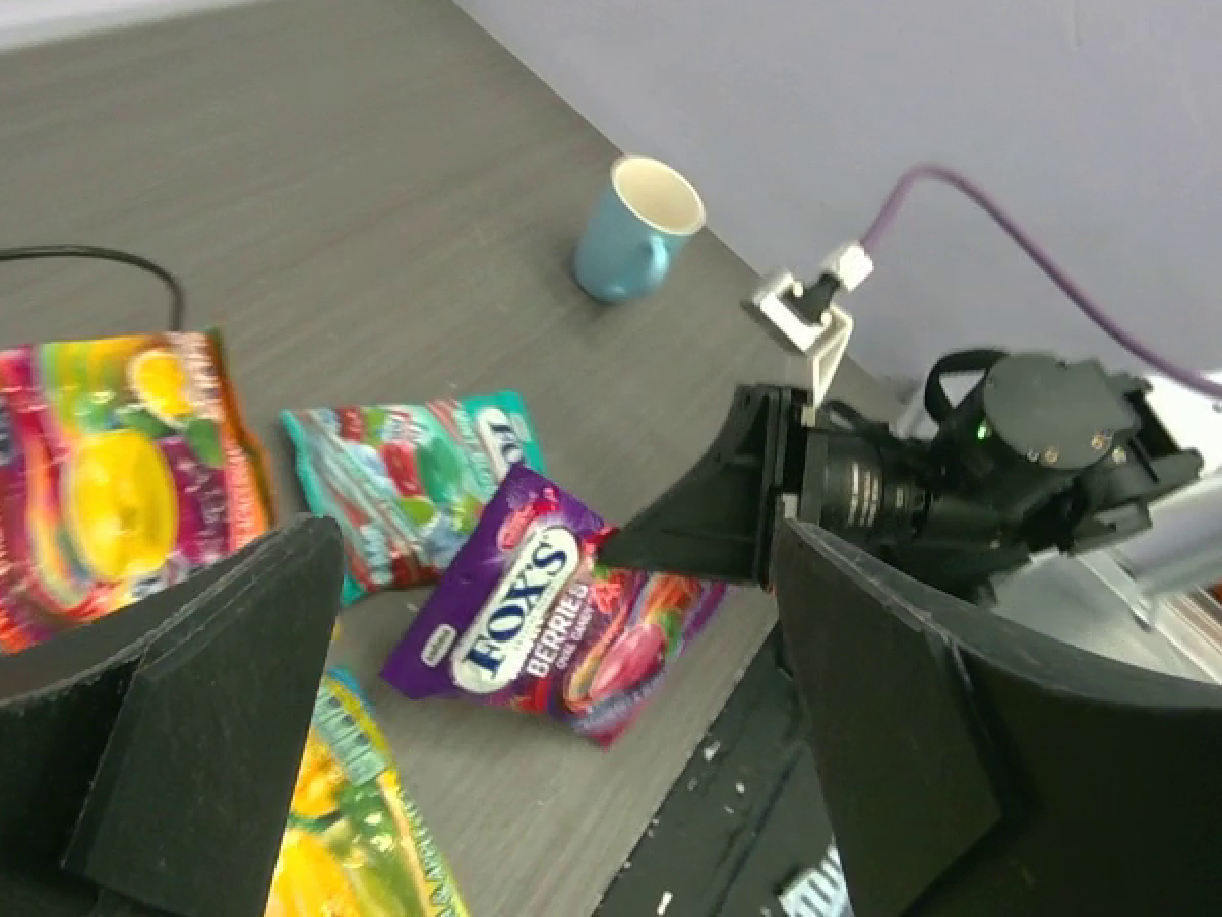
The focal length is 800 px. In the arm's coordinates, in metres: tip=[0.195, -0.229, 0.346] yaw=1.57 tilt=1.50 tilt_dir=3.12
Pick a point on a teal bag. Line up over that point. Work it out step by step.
Teal bag: pixel (401, 474)
Where the gripper would land: (310, 823)
Gap right in the image ~ 0.016 m
Gap up in the image ~ 0.193 m
Image right, in the arm's axes = (cos(yaw), sin(yaw)) = (cos(1.57), sin(1.57)) = (0.001, 1.000)
Image up, in the arm's axes = (-sin(yaw), cos(yaw)) = (-1.000, 0.001)
Move = gap right * image right + gap up * image up = 0.016 * (0.001, 1.000) + 0.193 * (-1.000, 0.001) = (-0.193, 0.016) m
Goal = tip + move = (0.195, -0.229) + (-0.193, 0.016) = (0.002, -0.213) m
Distance to move = sqrt((-0.193)**2 + 0.016**2) = 0.194 m
Lined up before the move (within 0.02 m)? 0.194 >= 0.02, so no
